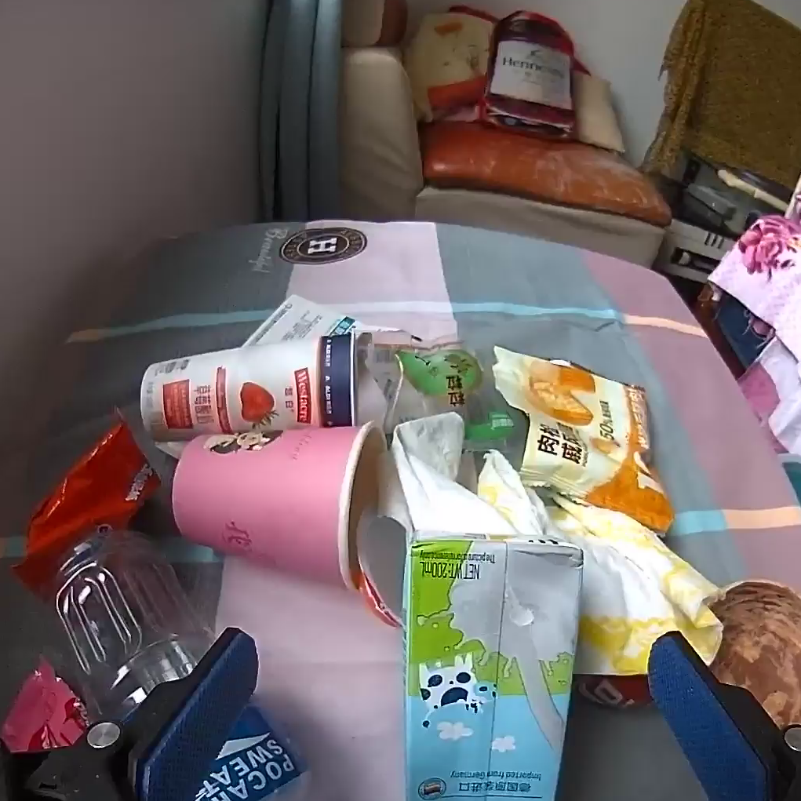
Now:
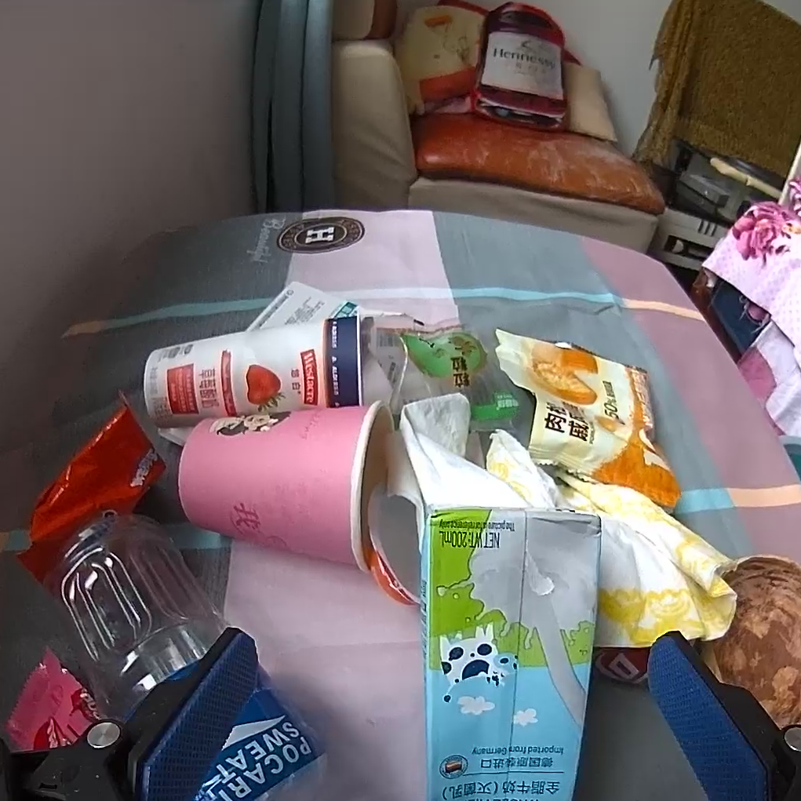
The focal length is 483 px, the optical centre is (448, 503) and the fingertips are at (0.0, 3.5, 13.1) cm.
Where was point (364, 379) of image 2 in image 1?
[358, 397]
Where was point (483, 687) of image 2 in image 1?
[461, 714]
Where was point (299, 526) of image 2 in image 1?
[289, 545]
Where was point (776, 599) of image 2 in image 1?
[768, 624]
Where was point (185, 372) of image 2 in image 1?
[181, 387]
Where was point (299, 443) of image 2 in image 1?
[290, 463]
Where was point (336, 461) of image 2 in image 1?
[325, 482]
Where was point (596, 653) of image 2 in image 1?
[578, 681]
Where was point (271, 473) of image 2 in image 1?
[263, 492]
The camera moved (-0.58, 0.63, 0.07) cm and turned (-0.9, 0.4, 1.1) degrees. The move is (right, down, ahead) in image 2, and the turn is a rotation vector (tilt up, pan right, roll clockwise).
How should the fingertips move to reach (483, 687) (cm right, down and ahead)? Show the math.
In image 1: (461, 714)
Lens distortion: small
Corrected for the turn = (461, 714) rotated by (0.9, -0.4, -1.1) degrees = (461, 705)
Parallax in x = 461 − 483 = -22 px
Pixels from centre = 461 − 448 = 13 px
Depth = (focal length × move right − pixels from centre × move ahead) ÷ parallax = (483 × (-0.58) − 13 × 0.07) ÷ (-22) = (-280.14 − 0.91) ÷ (-22) = -281.05 ÷ (-22) = 12.8 cm
Right of the camera ≈ 1.0 cm
Down from the camera ≈ 5.1 cm
Offset = (right, down, depth) − fingertips = (1.0, 5.1, 12.8) − (0.0, 3.5, 13.1) = (1.0, 1.6, -0.3) cm
If I closed now, would that point be between the fingertips? maybe
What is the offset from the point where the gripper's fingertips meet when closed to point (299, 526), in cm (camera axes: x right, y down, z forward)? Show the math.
In image 1: (289, 545)
Lens distortion: too large to triangulate
Estimated depth ≈ 17.9 cm
Right of the camera ≈ -5.7 cm
Down from the camera ≈ 0.8 cm
Offset = (right, down, depth) − fingertips = (-5.7, 0.8, 17.9) − (0.0, 3.5, 13.1) = (-5.7, -2.7, 4.8) cm
If I closed now, would that point be between the fingertips? no
